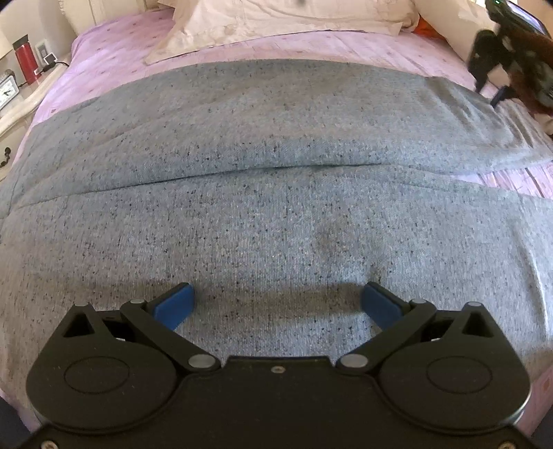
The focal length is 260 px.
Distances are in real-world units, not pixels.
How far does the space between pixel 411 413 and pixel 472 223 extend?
0.17 metres

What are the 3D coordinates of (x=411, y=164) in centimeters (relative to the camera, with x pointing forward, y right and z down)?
(17.4, 10.2, -4.7)

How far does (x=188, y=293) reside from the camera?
12.1 cm

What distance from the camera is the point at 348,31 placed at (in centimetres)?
38.8

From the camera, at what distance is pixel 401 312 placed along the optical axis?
0.09 metres

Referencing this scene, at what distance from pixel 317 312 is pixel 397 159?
12.6cm

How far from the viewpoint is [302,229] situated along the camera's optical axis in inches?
6.02

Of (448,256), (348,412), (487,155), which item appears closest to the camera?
(348,412)

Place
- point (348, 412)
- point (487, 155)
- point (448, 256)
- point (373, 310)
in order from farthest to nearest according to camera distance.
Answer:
point (487, 155)
point (448, 256)
point (373, 310)
point (348, 412)

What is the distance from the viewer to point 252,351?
0.391 ft

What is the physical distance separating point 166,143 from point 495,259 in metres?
0.26

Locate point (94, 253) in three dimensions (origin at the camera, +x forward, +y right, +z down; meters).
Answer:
(0.144, -0.127, 0.019)

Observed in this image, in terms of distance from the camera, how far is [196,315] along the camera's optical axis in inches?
5.06

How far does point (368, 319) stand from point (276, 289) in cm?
5.3

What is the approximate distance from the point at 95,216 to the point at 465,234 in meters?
0.27

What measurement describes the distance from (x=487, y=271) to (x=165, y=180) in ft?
0.78

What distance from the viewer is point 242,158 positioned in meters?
0.16

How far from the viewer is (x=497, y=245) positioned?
0.14 meters

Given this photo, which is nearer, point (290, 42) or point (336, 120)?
point (336, 120)

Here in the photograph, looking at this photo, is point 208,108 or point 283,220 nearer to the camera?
point 283,220

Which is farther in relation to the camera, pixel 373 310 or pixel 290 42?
pixel 290 42

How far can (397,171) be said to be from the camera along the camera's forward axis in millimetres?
169

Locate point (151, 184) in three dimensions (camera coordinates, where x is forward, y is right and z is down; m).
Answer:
(0.169, -0.092, -0.030)
